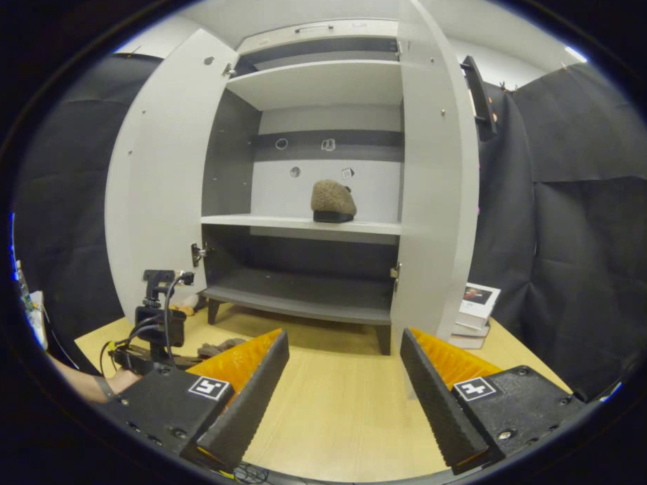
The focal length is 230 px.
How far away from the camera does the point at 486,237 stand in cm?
77.2

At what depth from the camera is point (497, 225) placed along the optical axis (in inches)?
29.47

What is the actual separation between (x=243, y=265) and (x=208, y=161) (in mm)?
401

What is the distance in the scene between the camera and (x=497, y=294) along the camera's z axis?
1.671ft

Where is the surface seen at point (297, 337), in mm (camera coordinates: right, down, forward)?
(-70, 272, 519)

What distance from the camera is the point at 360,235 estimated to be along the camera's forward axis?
66.8 centimetres

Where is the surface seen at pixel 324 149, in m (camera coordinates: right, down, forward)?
(-0.001, -0.336, 0.658)

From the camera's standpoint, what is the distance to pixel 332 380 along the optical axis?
358 mm

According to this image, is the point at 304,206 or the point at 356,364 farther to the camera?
the point at 304,206

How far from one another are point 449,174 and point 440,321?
0.444ft

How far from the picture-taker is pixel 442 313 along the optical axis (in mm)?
148

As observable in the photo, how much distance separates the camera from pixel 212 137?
18.60 inches

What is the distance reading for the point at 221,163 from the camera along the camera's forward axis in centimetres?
54.5

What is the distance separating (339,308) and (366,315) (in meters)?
0.065

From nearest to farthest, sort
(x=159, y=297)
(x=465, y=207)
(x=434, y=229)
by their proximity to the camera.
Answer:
(x=465, y=207)
(x=434, y=229)
(x=159, y=297)

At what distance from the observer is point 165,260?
1.270 ft

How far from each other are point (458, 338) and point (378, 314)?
0.258m

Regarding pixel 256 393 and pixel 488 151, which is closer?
pixel 256 393

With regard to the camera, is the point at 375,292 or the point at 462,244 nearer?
the point at 462,244

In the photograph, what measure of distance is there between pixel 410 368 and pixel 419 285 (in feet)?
0.458

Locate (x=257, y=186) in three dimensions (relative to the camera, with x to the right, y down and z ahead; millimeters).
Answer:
(-233, -219, 732)

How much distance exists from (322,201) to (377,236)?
0.330 m

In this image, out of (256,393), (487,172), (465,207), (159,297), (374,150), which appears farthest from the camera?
(487,172)
